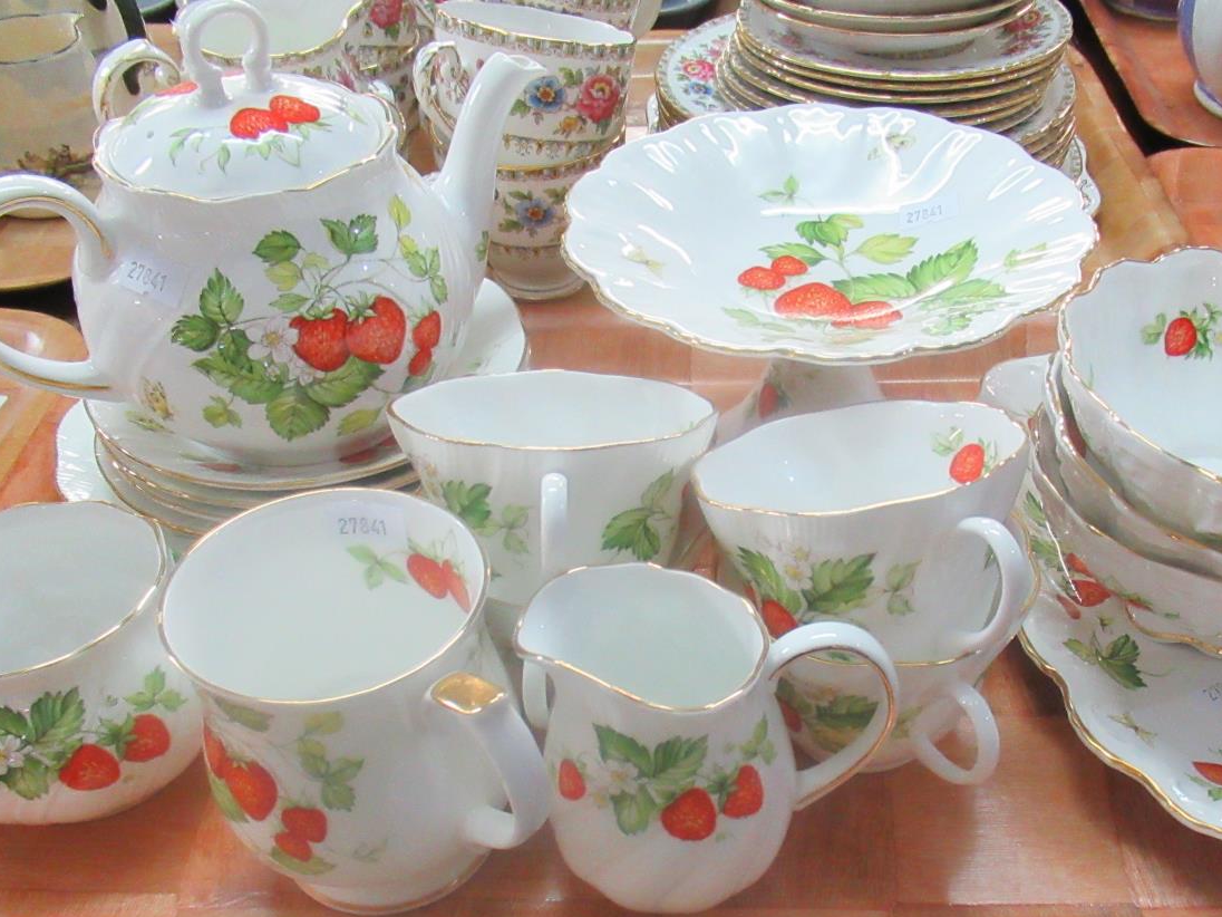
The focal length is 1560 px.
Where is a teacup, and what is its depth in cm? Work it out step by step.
Location: (355, 697)
Edges: (271, 503), (438, 898)
Apparent size = sqrt((438 - 271)^2 + (898 - 503)^2) = 429 px
Real size: about 11.7 cm
Depth = focal length * real size / apparent size = 1560 * 11.7 / 429 = 42.5 cm
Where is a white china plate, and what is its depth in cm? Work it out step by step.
Location: (836, 221)
Edges: (570, 231), (1092, 237)
Apparent size = sqrt((1092 - 570)^2 + (237 - 231)^2) = 522 px
Real size: about 18.2 cm
Depth = focal length * real size / apparent size = 1560 * 18.2 / 522 = 54.4 cm
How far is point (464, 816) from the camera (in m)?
0.424
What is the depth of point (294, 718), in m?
0.394
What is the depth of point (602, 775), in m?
0.412
